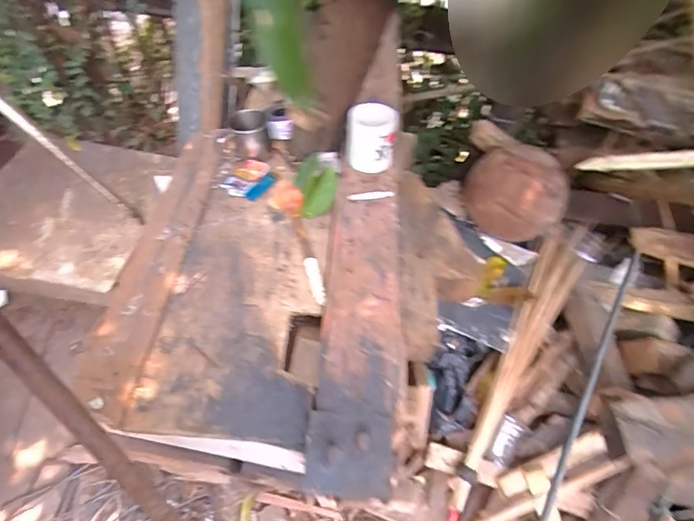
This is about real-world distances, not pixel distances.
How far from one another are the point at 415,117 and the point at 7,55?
52.97 inches

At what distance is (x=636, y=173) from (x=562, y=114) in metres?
0.28

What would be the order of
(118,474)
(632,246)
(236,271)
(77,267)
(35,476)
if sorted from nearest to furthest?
1. (118,474)
2. (236,271)
3. (632,246)
4. (35,476)
5. (77,267)

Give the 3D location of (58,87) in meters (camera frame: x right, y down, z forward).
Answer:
(-0.987, -0.592, 1.564)

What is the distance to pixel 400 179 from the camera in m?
0.83

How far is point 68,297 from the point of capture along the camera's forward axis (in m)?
1.44

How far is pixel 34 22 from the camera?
139.4cm

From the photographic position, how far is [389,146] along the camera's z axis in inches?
31.82

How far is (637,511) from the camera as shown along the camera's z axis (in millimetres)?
933

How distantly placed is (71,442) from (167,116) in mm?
1390

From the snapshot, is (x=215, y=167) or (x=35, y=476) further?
(x=35, y=476)

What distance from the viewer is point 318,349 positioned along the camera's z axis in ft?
2.04

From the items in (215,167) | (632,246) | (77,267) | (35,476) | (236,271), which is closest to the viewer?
(236,271)

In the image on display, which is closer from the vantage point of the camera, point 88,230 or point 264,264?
point 264,264

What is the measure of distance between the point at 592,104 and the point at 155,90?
70.64 inches

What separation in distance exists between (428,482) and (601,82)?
958 mm

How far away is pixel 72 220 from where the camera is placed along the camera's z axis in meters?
1.51

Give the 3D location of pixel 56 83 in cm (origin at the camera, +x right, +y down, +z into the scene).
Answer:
(-98.4, -59.8, 154.8)

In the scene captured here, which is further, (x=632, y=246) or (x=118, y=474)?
(x=632, y=246)

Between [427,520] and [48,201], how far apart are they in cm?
150.2

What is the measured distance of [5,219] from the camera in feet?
4.82

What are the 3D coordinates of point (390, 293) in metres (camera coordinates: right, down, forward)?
(0.065, 0.048, 0.675)

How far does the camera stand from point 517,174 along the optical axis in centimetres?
100.0
